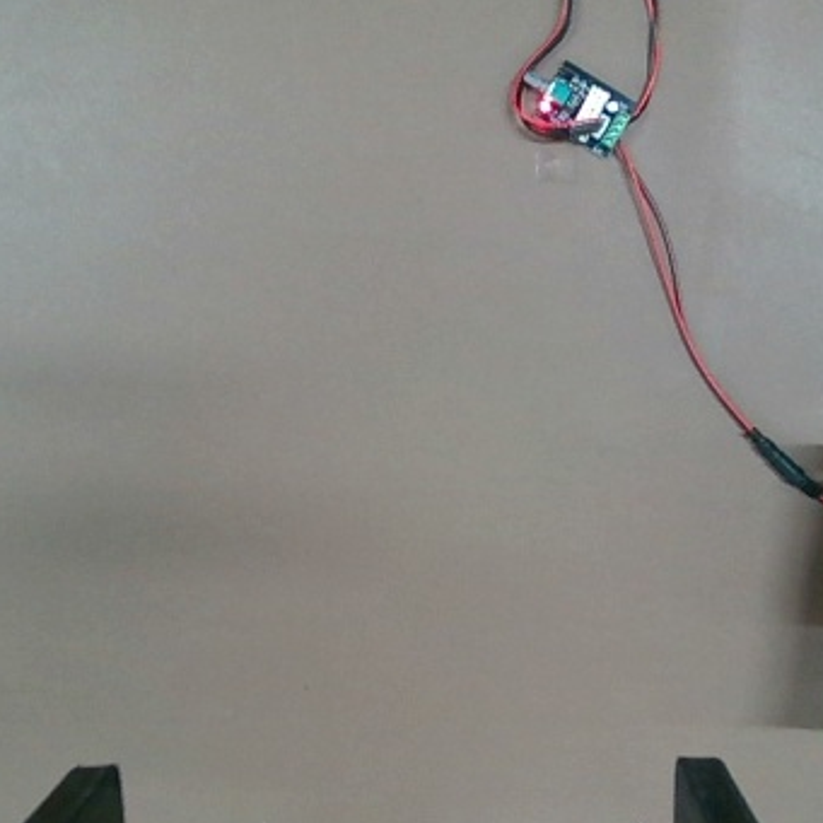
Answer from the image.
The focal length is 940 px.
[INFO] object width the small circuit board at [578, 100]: 32 mm
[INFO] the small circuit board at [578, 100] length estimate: 51 mm
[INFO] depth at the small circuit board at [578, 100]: 532 mm
